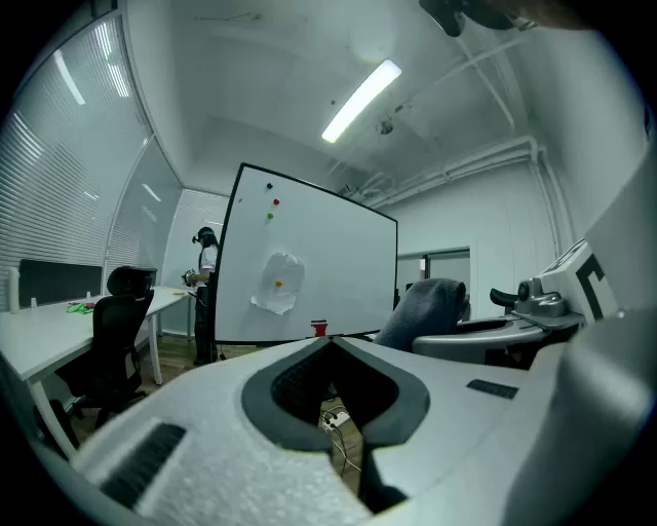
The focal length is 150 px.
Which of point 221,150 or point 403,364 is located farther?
point 221,150

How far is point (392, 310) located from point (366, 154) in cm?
300.9

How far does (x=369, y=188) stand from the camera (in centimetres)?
291.3

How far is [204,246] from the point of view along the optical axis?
1.41 metres

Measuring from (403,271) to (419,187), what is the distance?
4.954ft

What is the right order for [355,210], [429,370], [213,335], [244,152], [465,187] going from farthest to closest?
[244,152], [465,187], [355,210], [213,335], [429,370]

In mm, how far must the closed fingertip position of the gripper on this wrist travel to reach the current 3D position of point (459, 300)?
113

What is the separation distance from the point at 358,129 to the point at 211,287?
3.05 meters

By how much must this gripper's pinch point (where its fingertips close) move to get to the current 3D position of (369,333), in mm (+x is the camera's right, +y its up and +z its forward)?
(269, -422, 895)

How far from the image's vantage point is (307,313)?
796 millimetres

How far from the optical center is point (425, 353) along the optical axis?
10.7cm

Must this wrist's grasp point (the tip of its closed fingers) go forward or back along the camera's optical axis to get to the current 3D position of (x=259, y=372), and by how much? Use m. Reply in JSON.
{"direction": "back", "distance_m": 0.052}

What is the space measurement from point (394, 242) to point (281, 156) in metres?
2.74

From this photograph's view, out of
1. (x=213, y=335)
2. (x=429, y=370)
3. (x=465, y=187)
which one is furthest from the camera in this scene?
(x=465, y=187)

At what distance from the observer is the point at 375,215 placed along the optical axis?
1.10 metres

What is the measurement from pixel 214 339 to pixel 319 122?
10.338ft

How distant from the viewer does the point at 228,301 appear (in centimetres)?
61.4

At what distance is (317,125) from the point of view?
2.14m

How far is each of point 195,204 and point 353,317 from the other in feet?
9.43

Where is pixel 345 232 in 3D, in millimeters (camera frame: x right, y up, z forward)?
(103, 203, 957)

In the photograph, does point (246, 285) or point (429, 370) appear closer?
point (429, 370)

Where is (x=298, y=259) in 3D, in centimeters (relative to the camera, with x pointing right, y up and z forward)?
(-16.0, 2.9, 79.0)

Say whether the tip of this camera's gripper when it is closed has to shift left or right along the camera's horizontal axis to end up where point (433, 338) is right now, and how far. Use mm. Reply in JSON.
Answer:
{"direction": "right", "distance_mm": 79}

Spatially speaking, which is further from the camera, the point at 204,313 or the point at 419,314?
the point at 204,313

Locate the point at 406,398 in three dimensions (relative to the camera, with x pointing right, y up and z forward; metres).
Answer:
(0.029, -0.050, 0.044)

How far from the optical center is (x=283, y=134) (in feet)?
7.62

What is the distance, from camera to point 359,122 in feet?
6.53
